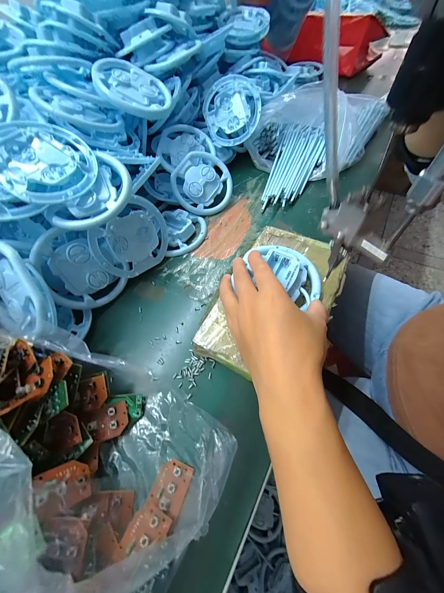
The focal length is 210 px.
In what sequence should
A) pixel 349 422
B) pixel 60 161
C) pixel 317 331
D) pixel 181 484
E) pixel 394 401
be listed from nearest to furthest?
1. pixel 317 331
2. pixel 181 484
3. pixel 60 161
4. pixel 394 401
5. pixel 349 422

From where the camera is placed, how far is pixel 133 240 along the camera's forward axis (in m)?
0.294

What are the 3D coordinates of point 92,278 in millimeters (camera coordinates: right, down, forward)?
(-164, -23, 272)

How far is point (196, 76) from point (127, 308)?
0.453m

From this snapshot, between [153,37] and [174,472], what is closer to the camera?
[174,472]

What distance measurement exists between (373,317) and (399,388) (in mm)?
150

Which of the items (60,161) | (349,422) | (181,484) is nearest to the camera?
(181,484)

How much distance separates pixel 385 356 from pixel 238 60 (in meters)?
0.626

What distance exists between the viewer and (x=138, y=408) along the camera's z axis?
22.3cm

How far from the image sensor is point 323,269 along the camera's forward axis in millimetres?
271

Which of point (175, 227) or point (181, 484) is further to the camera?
point (175, 227)

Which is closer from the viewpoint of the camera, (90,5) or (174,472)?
(174,472)

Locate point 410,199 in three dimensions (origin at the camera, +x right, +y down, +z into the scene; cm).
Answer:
(10.6, -5.4, 12.1)

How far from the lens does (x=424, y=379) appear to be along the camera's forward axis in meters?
0.248

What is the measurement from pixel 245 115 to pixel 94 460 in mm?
533

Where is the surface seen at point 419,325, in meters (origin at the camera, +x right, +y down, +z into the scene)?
(0.262, 0.038, 0.286)

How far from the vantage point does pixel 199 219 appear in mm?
368

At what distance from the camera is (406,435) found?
0.248 meters

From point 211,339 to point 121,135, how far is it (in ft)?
1.044

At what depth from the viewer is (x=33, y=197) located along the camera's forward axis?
212 millimetres

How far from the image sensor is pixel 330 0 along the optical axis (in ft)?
1.788

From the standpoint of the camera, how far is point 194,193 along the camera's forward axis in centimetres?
36.3

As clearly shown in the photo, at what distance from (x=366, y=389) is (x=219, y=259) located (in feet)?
1.030
